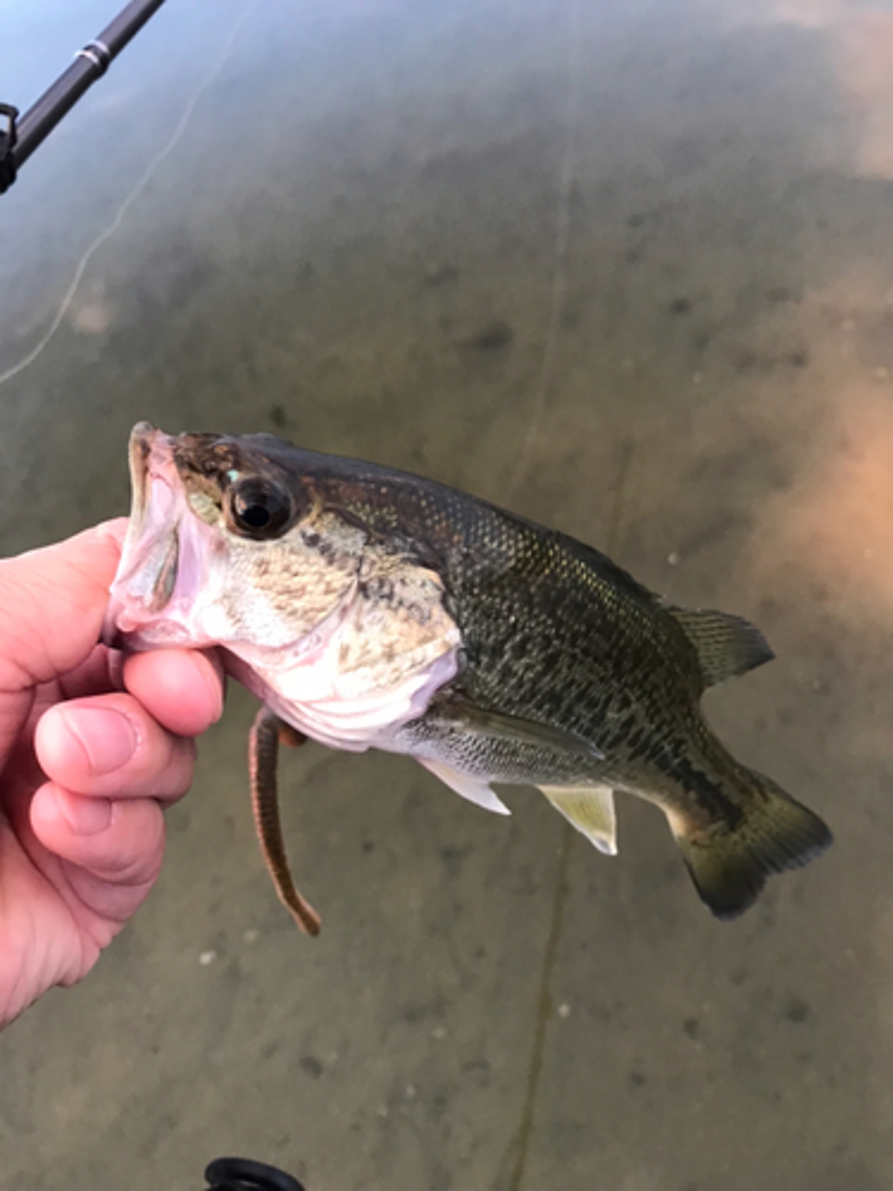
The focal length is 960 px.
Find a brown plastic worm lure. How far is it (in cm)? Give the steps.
Pixel: (270, 811)
Endpoints: (260, 708), (306, 932)
Span in the image = √((306 - 260)² + (932 - 708)²) = 229 px
Real span ≈ 4.8 cm
Depth = focal length · real span / span in the image = 960 · 4.8 / 229 = 20.1 cm
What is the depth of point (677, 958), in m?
0.292
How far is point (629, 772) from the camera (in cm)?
20.7
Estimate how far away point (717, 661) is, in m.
0.212
